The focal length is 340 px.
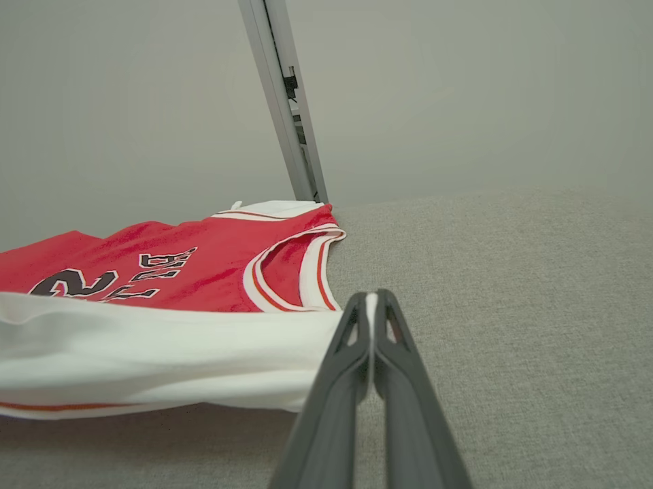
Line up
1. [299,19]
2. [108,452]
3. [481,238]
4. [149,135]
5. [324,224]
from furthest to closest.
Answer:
[149,135], [299,19], [324,224], [481,238], [108,452]

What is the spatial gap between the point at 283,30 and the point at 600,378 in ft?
2.062

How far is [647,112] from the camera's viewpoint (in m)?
0.537

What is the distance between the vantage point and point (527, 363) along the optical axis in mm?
177

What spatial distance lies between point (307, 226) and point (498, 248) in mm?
182

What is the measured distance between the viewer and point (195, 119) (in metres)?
0.653

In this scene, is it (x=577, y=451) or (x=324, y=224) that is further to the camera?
(x=324, y=224)

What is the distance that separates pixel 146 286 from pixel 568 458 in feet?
1.031

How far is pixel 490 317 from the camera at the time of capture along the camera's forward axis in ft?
0.688

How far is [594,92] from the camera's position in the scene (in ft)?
1.771

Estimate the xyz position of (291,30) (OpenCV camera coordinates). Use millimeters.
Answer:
(-55, -344, 576)

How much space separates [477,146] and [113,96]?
65.6 cm

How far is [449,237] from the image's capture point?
0.304 metres

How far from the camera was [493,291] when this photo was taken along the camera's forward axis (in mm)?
230

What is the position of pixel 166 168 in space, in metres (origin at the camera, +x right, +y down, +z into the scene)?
(-0.306, -0.146, 0.701)

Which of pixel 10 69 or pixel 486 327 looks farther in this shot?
pixel 10 69

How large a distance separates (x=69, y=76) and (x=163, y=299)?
1.896 feet

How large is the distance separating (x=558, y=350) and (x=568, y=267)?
9.2 centimetres

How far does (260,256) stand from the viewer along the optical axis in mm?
306

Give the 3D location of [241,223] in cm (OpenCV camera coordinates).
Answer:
(-9.1, -2.2, 37.8)

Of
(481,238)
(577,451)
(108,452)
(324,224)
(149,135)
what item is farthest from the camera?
(149,135)

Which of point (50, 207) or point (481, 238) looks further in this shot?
point (50, 207)

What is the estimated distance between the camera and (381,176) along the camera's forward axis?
67.9cm
